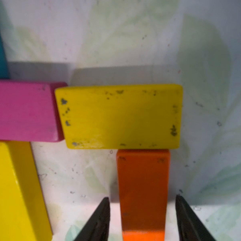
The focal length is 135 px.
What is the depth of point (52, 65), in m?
0.07
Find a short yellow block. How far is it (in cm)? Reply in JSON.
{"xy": [120, 116], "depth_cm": 6.5}
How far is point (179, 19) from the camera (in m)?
0.06
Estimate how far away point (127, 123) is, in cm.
6.6
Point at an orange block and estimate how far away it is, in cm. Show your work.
Location: (143, 184)
Endpoints: (119, 195), (167, 195)
Size in the image = 167 - 119 = 48 px
True size ≈ 2.8 cm
Distance = focal length * true size / size in the image = 135 * 2.8 / 48 = 7.9 cm
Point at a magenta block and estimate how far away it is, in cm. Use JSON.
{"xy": [1, 111], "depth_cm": 6.7}
